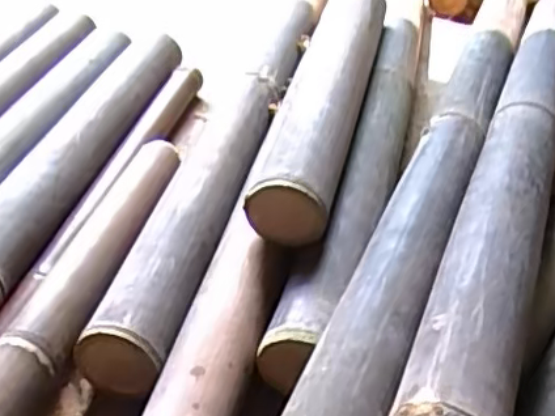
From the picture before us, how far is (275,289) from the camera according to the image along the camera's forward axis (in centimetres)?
68.7

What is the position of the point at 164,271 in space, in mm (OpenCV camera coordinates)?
(-104, 58, 691)

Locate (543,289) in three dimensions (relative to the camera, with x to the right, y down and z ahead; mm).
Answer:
(230, 71, 670)

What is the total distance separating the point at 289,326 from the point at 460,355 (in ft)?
0.586

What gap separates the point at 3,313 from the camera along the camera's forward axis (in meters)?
0.722

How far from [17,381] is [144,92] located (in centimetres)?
50.0

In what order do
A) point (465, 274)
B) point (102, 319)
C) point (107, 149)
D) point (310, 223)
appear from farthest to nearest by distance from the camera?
point (107, 149) > point (310, 223) > point (102, 319) > point (465, 274)

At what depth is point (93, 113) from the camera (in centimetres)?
96.1

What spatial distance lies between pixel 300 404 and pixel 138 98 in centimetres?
61.9

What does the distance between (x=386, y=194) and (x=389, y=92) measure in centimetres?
22.8

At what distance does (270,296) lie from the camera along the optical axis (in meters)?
0.678

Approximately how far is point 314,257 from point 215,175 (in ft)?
0.521

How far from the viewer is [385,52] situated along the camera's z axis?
1027mm

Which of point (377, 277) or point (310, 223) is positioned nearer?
point (377, 277)

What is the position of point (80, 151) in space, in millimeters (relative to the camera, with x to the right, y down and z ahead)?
(-238, -69, 903)

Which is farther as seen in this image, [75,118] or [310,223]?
[75,118]

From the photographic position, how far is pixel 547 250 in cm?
70.2

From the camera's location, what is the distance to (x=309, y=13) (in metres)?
1.167

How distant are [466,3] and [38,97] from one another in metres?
0.716

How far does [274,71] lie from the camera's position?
3.339 feet

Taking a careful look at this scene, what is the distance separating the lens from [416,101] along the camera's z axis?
3.398 ft

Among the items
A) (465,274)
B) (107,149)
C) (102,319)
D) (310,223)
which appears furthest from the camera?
(107,149)

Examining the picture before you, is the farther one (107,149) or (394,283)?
(107,149)
